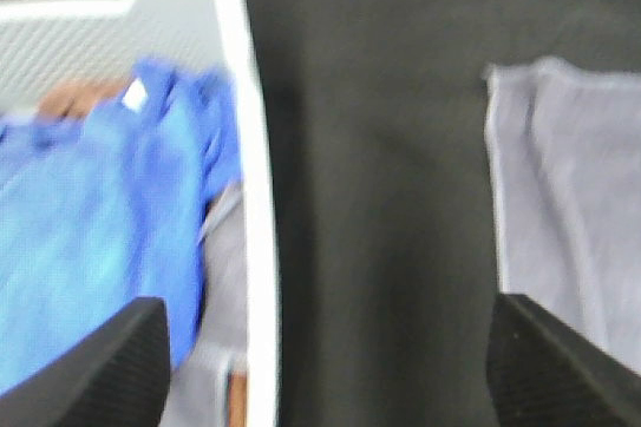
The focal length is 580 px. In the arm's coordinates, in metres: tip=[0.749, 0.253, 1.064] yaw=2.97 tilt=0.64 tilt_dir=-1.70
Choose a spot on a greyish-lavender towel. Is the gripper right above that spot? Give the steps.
Greyish-lavender towel: at (599, 156)
Where the gripper would land: (332, 346)
Offset right in the picture ≈ 0.218 m
Offset up in the picture ≈ 0.152 m
Picture right, in the arm's axes = (cos(yaw), sin(yaw)) = (cos(2.97), sin(2.97)) = (-0.985, 0.171)
Picture up, in the arm's axes = (-sin(yaw), cos(yaw)) = (-0.171, -0.985)
Move = offset right * picture right + offset up * picture up = 0.218 * (-0.985, 0.171) + 0.152 * (-0.171, -0.985) = (-0.241, -0.112) m
Target = tip + move = (0.749, 0.253) + (-0.241, -0.112) = (0.508, 0.141) m
Distance to move = sqrt((-0.241)^2 + (-0.112)^2) = 0.266 m
Lined up (within 0.02 m)? 0.266 >= 0.02, so no
